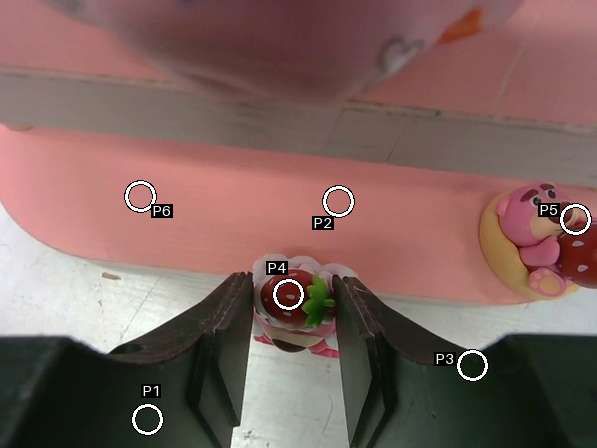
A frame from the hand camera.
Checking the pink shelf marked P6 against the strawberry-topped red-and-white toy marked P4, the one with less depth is the strawberry-topped red-and-white toy.
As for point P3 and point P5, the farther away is point P5.
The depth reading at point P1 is 5.5 cm.
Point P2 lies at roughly 21.5 cm from the camera.
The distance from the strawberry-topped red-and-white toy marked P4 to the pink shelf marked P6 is 13.1 cm.
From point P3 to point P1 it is 4.7 cm.
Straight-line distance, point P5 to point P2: 11.8 cm.
